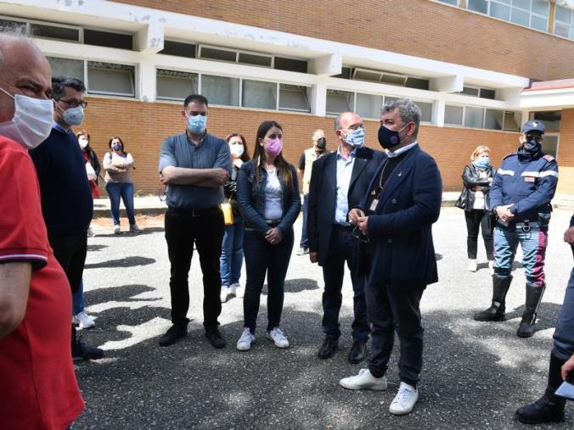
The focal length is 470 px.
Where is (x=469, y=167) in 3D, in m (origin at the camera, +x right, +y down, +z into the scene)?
(2.92, -0.76, 7.42)

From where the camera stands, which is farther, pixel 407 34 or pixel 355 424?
pixel 407 34

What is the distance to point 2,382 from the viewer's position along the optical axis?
1258mm

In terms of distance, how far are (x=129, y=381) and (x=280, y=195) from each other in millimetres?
2004

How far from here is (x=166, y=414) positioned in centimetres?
309

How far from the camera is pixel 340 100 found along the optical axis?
1697 centimetres

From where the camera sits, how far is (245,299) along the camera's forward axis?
4.27 meters

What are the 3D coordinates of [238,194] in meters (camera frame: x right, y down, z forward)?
(-0.45, -0.19, 4.31)

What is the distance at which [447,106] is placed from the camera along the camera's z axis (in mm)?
19516

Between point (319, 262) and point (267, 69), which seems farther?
point (267, 69)

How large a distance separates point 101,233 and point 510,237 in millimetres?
7492

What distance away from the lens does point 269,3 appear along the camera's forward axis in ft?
46.7

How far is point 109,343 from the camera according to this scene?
4211mm

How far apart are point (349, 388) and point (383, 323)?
0.56m

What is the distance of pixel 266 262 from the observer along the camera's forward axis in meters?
4.28

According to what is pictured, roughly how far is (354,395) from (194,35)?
12056 millimetres

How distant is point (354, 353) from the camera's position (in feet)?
13.1

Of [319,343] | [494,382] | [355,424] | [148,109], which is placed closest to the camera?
[355,424]

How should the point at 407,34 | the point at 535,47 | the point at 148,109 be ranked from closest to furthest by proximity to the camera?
the point at 148,109, the point at 407,34, the point at 535,47

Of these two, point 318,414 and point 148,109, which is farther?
point 148,109

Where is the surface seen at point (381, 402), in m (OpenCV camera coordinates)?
(0.67, 1.34, 3.31)

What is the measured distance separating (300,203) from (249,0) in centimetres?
1141

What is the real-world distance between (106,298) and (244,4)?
11028mm
